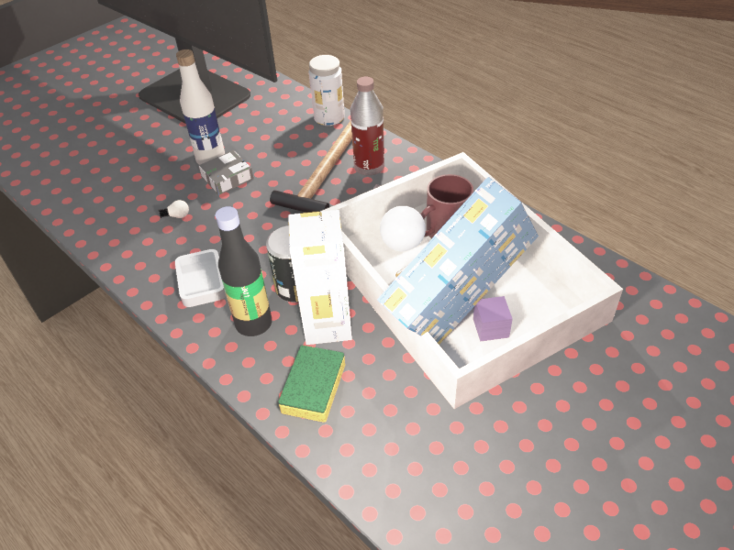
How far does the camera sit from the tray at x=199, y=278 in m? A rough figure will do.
1.2m.
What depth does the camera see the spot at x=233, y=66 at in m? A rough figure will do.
1.7m.
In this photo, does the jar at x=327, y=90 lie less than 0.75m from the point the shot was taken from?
Nope.
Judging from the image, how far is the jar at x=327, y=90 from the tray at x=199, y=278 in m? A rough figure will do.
0.5m.
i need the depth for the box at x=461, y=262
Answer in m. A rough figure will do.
0.9m.
